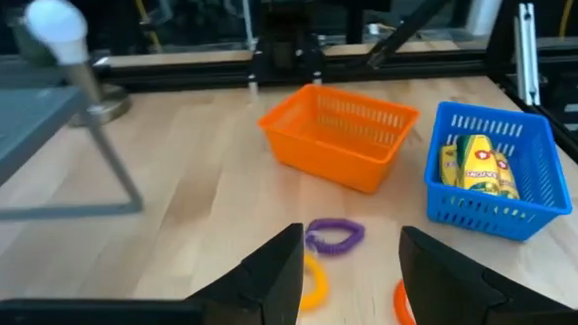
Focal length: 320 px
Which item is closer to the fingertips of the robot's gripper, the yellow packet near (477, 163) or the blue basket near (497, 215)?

The blue basket

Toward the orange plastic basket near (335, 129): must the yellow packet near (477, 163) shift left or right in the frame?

Left

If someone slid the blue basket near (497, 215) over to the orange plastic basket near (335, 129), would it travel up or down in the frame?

Up

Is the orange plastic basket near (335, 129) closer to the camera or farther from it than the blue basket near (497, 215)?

Farther

